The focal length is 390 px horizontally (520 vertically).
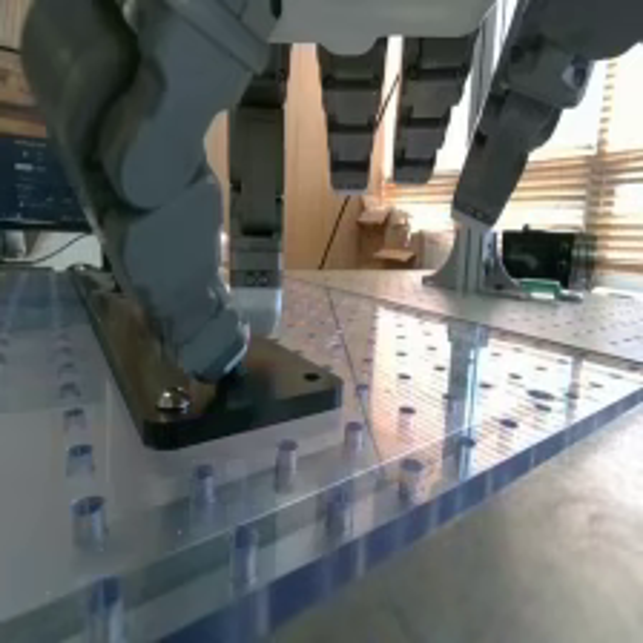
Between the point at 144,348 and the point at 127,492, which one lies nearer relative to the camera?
the point at 127,492

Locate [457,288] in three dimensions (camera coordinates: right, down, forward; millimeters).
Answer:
(173, -31, 516)

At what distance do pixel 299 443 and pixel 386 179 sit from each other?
138.96 inches

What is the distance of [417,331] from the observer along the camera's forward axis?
0.847ft

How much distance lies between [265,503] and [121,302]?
7.87 inches

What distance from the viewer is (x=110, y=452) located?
0.340 feet

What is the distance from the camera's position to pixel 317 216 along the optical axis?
10.667 feet

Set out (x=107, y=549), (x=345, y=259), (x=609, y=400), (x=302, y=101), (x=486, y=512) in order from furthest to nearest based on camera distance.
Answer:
(x=345, y=259) > (x=302, y=101) > (x=609, y=400) > (x=486, y=512) > (x=107, y=549)

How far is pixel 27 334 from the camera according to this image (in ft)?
0.656

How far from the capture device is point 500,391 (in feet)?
0.532

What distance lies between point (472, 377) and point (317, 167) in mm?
3187

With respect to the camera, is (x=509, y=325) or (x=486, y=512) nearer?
(x=486, y=512)

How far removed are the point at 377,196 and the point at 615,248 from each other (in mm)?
1790

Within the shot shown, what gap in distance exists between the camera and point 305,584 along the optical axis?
7.4cm

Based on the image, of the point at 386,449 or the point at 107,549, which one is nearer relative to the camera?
the point at 107,549

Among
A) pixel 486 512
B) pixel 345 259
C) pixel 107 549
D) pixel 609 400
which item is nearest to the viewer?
pixel 107 549

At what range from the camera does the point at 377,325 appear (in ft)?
0.881

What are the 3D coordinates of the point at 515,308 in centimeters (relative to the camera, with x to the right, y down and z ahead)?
(18.7, -0.9, 38.7)

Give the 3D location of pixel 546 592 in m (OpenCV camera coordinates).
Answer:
(0.047, 0.043, 0.082)

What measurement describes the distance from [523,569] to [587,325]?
11.54 inches

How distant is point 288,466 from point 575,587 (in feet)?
0.222

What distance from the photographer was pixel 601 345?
0.837 ft

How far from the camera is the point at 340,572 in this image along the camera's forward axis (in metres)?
0.079
